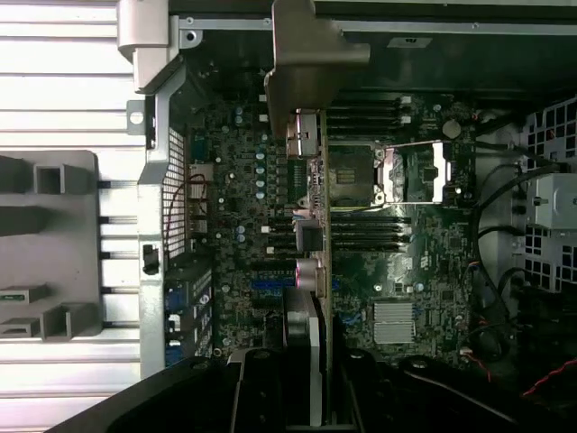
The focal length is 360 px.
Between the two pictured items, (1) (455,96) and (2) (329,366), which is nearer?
(2) (329,366)

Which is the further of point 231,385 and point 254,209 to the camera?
point 254,209

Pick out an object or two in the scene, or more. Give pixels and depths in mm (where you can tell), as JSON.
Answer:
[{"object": "gpu", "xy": [308, 225]}, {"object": "motherboard", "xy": [406, 271], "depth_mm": 385}]

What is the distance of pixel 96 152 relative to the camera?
1.294 feet

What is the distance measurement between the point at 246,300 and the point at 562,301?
11.75 inches

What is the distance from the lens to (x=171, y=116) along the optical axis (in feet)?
0.824

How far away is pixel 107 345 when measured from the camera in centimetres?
40.2

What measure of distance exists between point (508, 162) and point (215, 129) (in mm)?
324

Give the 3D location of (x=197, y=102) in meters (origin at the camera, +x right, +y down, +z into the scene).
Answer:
(-0.078, -0.103, 0.308)

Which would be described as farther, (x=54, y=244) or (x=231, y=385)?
(x=54, y=244)

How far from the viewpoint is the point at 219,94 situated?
1.229 ft

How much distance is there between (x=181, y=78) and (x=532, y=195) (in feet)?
1.002

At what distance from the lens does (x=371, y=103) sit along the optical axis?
1.232 ft

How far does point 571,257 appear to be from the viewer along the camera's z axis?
13.14 inches

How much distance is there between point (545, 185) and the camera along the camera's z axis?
303 millimetres

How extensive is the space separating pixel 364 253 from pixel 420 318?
3.74 inches

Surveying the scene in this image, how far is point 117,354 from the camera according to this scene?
0.402 meters

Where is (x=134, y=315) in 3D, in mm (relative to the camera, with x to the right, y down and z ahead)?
(-174, 107, 401)
